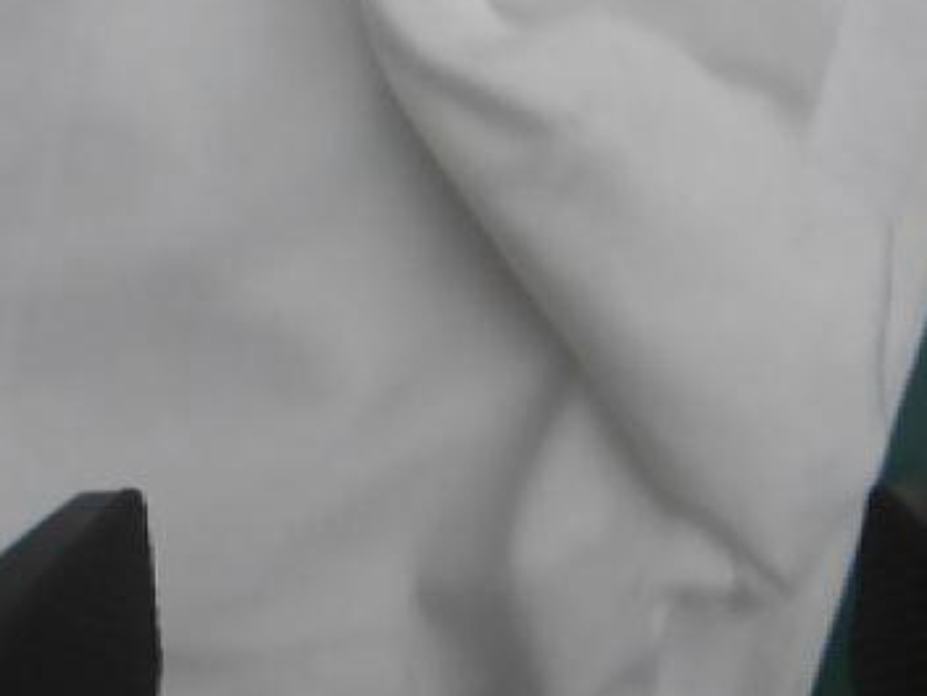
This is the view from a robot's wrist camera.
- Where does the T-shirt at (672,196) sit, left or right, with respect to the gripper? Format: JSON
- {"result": "right"}
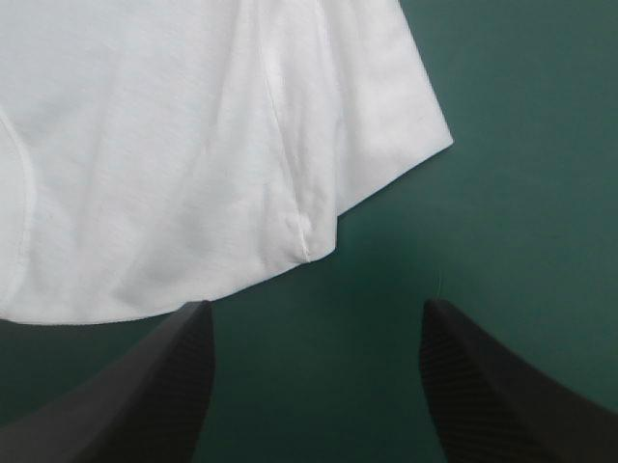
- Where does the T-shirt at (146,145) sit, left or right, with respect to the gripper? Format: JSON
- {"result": "left"}
